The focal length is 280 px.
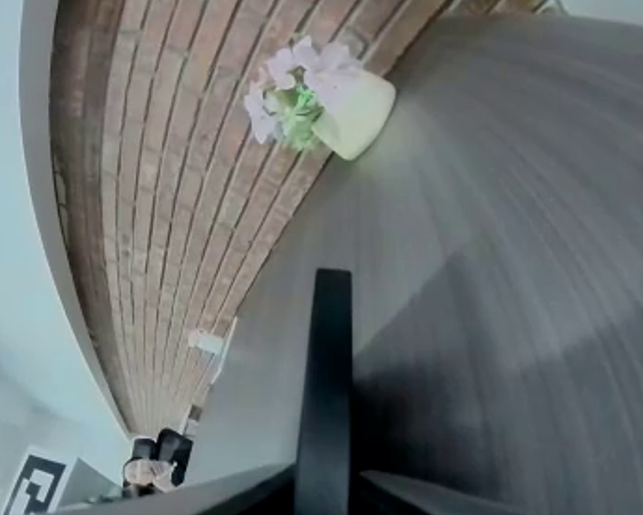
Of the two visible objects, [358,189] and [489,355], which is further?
[358,189]

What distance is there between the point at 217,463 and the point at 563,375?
1.734 ft

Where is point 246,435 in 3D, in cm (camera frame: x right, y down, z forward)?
(-10.0, 22.9, 31.0)

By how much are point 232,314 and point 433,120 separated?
0.969 metres

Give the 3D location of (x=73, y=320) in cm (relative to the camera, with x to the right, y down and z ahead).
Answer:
(-109.8, 22.0, 98.0)

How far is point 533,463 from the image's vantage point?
0.191 ft

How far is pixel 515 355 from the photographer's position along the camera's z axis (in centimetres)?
8.6

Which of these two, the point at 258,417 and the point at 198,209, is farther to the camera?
the point at 198,209

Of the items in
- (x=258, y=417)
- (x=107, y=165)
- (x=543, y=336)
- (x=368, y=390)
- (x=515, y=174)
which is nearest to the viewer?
(x=543, y=336)

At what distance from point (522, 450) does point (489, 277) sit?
73 mm

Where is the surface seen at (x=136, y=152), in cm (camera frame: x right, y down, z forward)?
(-45.1, -28.0, 63.2)

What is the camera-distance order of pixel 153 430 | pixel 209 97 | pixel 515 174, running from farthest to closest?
1. pixel 153 430
2. pixel 209 97
3. pixel 515 174

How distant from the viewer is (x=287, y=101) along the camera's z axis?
0.340 meters

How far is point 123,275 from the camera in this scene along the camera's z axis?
93.3 centimetres

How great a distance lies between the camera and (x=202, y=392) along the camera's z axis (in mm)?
1653

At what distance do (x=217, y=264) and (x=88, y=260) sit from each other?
54.6cm

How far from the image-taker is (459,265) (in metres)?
0.136

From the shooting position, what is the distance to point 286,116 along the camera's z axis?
361 millimetres

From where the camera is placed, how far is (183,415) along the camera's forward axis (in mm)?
2139

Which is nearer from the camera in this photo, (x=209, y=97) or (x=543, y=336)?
(x=543, y=336)

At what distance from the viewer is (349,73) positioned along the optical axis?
0.288m

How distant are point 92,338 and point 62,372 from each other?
586 millimetres

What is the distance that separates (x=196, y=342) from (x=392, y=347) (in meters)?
1.007
